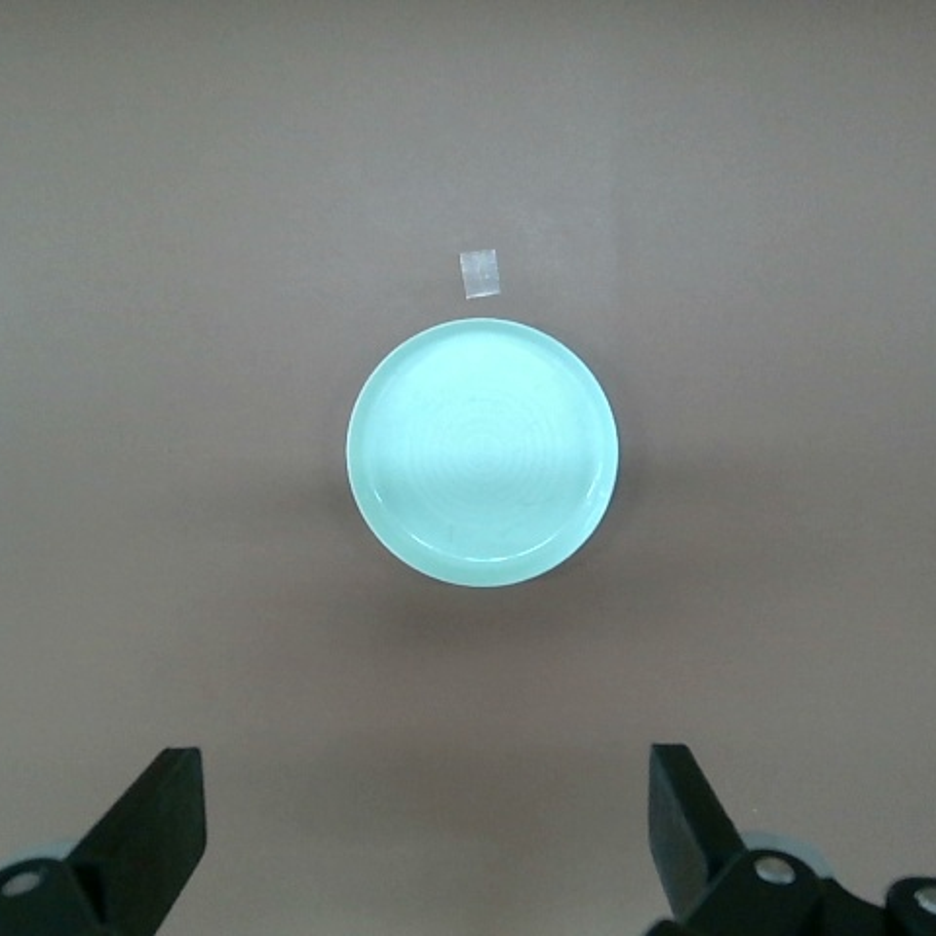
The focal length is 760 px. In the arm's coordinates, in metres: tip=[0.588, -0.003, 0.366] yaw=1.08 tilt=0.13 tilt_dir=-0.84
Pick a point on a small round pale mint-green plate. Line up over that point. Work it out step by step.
Small round pale mint-green plate: at (482, 443)
Going straight down, the gripper lands at: (482, 456)
Error right in the picture ~ 0.001 m
Error up in the picture ~ 0.009 m
Picture right, in the arm's axes = (cos(yaw), sin(yaw)) = (cos(1.08), sin(1.08)) = (0.471, 0.882)
Picture up, in the arm's axes = (-sin(yaw), cos(yaw)) = (-0.882, 0.471)
Move = error right * picture right + error up * picture up = 0.001 * (0.471, 0.882) + 0.009 * (-0.882, 0.471) = (-0.007, 0.005) m
Target = tip + move = (0.588, -0.003) + (-0.007, 0.005) = (0.581, 0.002) m
Length of the move = sqrt((-0.007)**2 + 0.005**2) = 0.009 m
Lined up already (within 0.02 m)? 0.009 < 0.02, so yes
